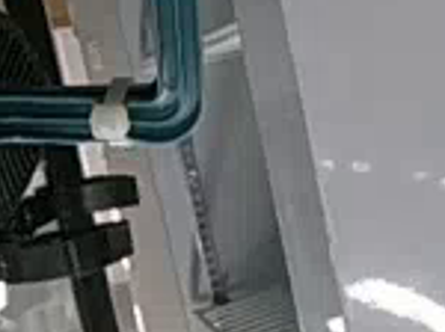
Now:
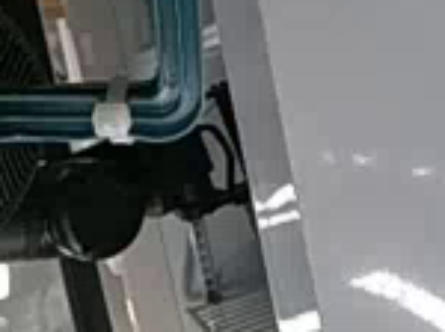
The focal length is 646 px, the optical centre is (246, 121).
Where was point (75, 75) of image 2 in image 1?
[78, 80]
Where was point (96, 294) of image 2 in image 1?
[103, 300]
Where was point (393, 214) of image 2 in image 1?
[414, 220]
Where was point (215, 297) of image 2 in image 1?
[221, 299]
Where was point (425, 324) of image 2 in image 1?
out of view
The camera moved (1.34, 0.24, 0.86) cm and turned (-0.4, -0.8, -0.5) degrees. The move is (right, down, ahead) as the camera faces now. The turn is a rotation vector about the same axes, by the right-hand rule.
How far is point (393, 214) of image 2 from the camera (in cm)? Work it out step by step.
Same point in image 1: (414, 220)
Lens distortion: small
With the camera's turn undone = (414, 220) rotated by (0.4, 0.8, 0.5) degrees = (423, 217)
Parallax in x = 423 - 393 = 30 px
Pixels from centre = 423 - 246 = 177 px
Depth = (focal length * move right - pixels from centre * move ahead) / parallax = (646 * 1.34 - 177 * 0.86) / 30 = (865.64 - 152.22) / 30 = 713.42 / 30 = 23.8 cm
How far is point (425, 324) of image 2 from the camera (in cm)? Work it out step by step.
Same point in image 1: out of view, so can't triangulate
Depth ≈ 23.9 cm
